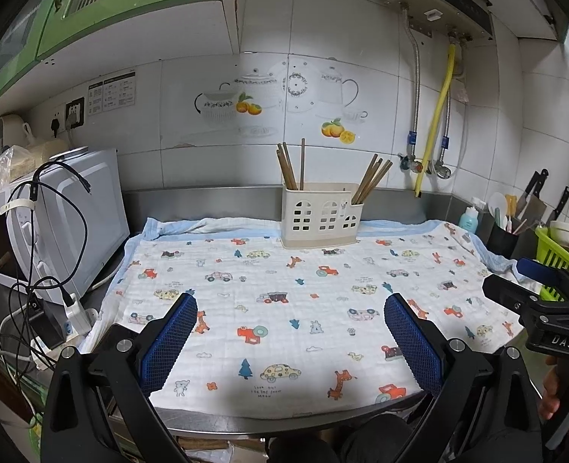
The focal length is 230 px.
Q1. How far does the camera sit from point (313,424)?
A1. 0.198 m

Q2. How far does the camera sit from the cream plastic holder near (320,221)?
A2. 0.524 m

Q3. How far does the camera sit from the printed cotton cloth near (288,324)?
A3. 0.341 m

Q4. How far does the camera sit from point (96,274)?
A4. 0.370 m

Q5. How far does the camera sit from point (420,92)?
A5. 0.537 m

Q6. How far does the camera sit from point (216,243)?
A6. 0.545 m

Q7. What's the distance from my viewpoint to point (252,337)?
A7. 0.314 m

